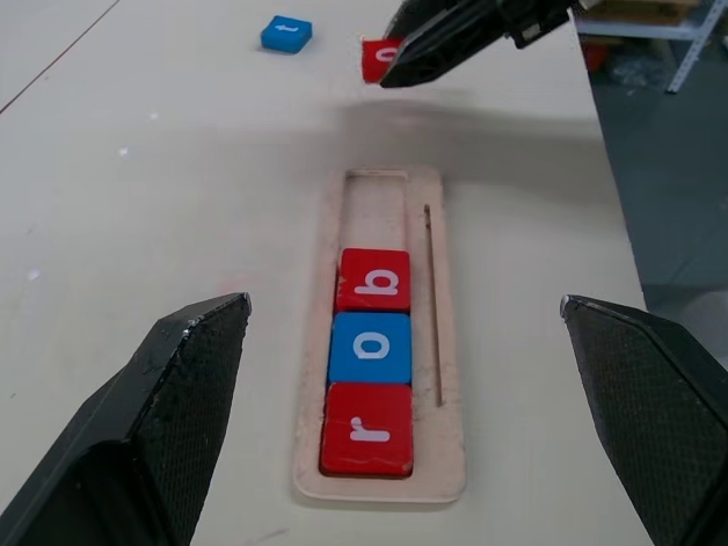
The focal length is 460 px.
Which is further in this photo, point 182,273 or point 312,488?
point 182,273

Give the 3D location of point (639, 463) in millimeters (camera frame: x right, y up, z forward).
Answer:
(46, -32, 75)

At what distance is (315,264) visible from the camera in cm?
21.2

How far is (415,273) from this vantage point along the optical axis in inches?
8.09

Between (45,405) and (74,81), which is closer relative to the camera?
(45,405)

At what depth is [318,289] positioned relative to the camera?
0.202 metres

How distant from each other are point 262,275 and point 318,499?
0.330ft

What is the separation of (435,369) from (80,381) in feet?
0.456

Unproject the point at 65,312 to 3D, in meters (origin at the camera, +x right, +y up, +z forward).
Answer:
(-0.131, -0.017, 0.199)

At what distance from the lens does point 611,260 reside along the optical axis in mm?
215

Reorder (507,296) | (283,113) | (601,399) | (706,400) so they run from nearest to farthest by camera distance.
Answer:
(706,400), (601,399), (507,296), (283,113)

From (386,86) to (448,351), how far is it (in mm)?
161

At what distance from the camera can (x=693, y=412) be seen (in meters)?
0.063

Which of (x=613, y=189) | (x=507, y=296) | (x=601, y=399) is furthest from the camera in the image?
(x=613, y=189)

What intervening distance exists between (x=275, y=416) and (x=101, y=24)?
1.183 ft

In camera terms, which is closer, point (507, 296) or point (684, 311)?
point (507, 296)

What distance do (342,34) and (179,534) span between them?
1.184 feet

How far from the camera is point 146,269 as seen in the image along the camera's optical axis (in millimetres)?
213

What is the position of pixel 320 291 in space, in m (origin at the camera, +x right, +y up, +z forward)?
(-0.019, -0.008, 0.201)

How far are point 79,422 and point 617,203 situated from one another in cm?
25.5

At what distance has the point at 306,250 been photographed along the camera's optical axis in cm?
22.0

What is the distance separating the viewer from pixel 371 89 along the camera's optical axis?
0.304 m

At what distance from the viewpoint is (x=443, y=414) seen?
0.541 feet
